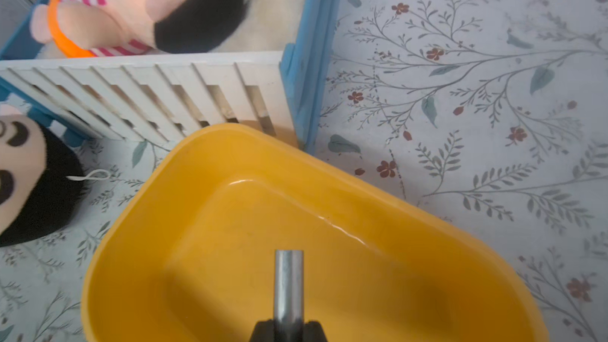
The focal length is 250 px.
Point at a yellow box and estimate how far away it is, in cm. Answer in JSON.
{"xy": [180, 245], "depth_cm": 22.9}
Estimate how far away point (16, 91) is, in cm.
24.5
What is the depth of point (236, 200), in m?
0.237
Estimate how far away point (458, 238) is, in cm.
13.3
